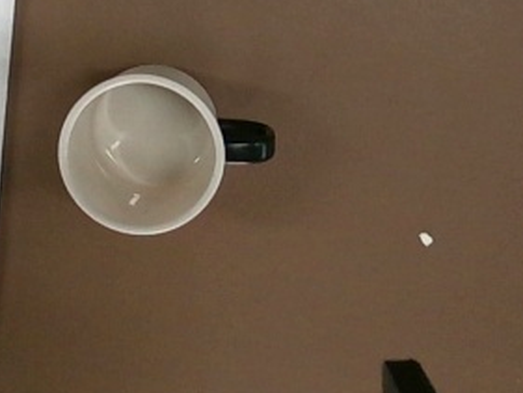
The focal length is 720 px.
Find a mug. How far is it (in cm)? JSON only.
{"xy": [146, 148], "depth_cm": 49.6}
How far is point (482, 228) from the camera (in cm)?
50.6
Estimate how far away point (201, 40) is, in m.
0.485
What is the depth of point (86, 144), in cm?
45.9
